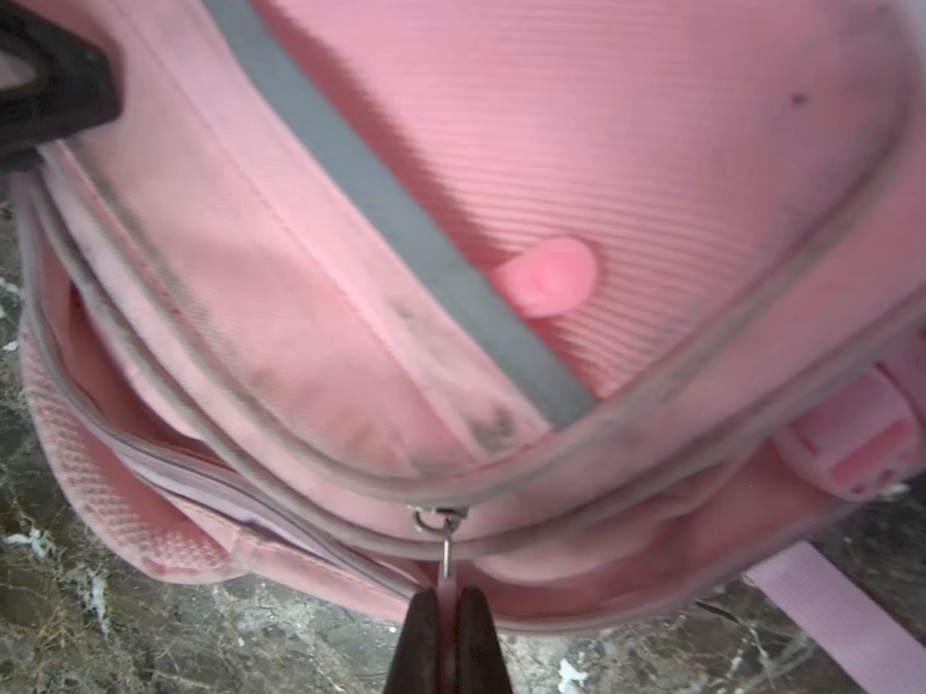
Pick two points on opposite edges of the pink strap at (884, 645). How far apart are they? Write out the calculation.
Physical size: about 2.6 cm
Endpoints: (852, 678), (902, 628)
Size in the image = sqrt((902 - 852)^2 + (678 - 628)^2) = 71 px
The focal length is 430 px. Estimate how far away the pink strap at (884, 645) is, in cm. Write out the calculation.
Distance from the camera = focal length * physical size / size in the image = 430 * 2.6 / 71 = 15.7 cm
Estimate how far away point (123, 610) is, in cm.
21.6
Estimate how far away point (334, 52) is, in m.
0.096
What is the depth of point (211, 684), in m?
0.207
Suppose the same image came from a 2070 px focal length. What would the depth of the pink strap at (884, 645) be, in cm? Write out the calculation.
Distance from the camera = focal length * physical size / size in the image = 2070 * 2.6 / 71 = 75.8 cm
